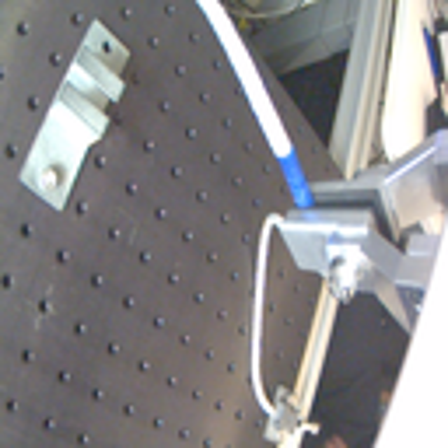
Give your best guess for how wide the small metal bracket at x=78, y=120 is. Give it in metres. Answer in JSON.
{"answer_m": 0.032}

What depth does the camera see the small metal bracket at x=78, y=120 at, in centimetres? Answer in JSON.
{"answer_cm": 18.4}

